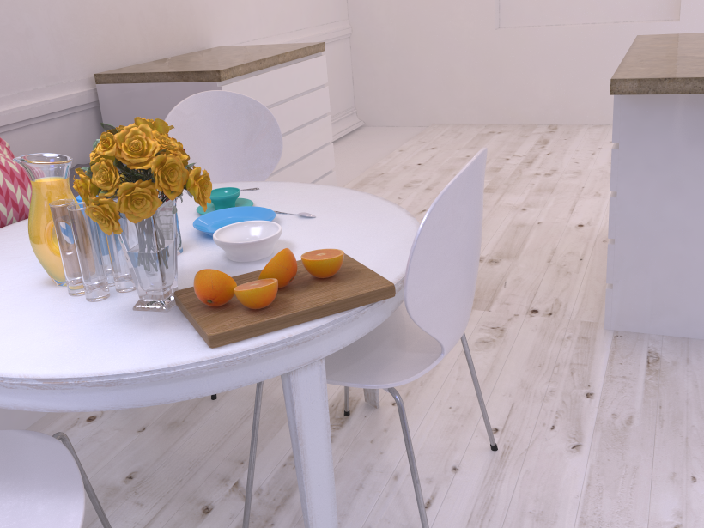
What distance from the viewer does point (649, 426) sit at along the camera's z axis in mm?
2018

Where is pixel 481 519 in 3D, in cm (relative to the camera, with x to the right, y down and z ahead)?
(29, 58, 173)

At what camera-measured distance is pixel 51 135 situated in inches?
126

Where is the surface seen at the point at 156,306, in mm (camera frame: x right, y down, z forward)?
(-355, 78, 1384)

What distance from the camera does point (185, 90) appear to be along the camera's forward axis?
3185 mm

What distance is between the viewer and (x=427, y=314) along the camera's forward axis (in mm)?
1432

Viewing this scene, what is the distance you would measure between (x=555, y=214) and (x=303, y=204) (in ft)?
6.78

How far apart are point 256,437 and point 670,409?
46.2 inches

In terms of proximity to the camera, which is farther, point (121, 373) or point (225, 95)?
point (225, 95)

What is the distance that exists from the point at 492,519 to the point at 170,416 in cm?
99

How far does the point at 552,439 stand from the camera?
200 centimetres

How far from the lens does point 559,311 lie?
2697 mm

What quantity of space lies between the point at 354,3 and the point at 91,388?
5162mm

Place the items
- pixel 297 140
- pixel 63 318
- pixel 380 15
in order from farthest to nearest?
pixel 380 15, pixel 297 140, pixel 63 318

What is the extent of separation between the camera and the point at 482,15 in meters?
5.52

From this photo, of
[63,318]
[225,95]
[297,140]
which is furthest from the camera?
[297,140]

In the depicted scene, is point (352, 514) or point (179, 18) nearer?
point (352, 514)

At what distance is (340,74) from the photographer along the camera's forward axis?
5853 mm

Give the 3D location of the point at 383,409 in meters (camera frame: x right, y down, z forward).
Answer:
(0.09, 0.41, 2.19)

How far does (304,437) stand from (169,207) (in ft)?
1.56

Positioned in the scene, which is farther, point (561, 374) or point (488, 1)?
point (488, 1)

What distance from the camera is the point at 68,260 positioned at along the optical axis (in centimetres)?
145

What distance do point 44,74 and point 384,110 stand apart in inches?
132
